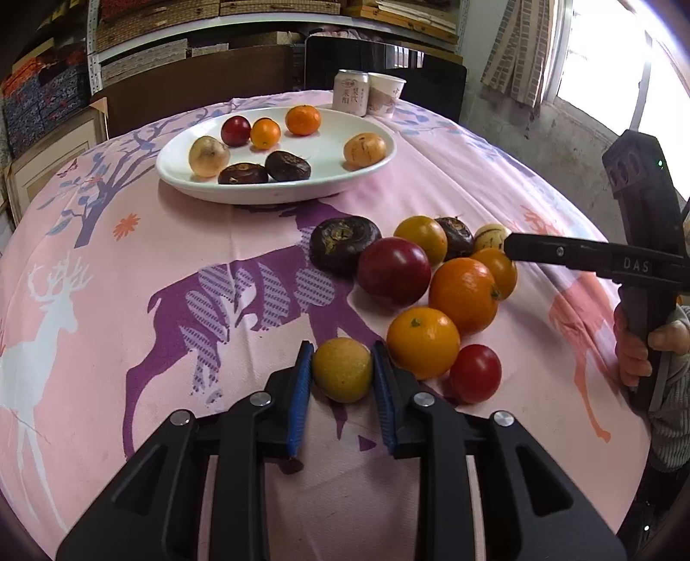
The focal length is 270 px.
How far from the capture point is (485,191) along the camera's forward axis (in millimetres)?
271

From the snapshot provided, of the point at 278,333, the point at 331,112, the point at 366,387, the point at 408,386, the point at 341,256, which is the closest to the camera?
the point at 408,386

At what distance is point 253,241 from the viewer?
0.181 metres

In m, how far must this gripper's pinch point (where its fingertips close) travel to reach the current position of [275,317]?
0.043

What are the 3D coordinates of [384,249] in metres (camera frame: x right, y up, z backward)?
(0.023, 0.019, -0.138)

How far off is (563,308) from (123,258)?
1.206 feet

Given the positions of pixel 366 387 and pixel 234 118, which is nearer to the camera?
pixel 366 387

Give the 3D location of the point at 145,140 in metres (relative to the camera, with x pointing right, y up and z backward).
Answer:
(-0.336, 0.246, -0.311)

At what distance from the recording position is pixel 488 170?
0.309 metres

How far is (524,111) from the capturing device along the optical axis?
3.126 feet

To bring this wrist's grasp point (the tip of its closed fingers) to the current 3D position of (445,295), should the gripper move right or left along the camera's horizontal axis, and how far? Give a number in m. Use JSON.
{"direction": "right", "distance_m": 0.053}

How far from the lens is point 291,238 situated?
18.6 cm

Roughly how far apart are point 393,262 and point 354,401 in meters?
0.071

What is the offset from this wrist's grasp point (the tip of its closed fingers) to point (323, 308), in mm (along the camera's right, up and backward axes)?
(-10, 21, -22)

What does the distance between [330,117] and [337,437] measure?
1.214ft

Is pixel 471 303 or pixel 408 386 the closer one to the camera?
pixel 408 386

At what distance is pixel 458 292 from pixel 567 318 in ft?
0.462

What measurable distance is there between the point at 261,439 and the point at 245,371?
64 millimetres

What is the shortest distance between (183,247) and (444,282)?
0.582 feet

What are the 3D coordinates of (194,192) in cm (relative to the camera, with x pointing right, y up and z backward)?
(-11.3, 7.1, -17.3)

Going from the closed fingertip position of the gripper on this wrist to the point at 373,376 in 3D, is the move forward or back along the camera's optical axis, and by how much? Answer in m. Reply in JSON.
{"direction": "back", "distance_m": 0.018}

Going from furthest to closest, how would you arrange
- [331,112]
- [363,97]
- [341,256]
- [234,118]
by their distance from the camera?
1. [363,97]
2. [331,112]
3. [234,118]
4. [341,256]

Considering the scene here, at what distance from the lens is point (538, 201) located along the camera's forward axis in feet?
0.939

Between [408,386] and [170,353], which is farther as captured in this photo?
[170,353]

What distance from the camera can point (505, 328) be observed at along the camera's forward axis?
6.07 inches

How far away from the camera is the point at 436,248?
0.536ft

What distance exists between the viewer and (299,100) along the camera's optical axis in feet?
1.524
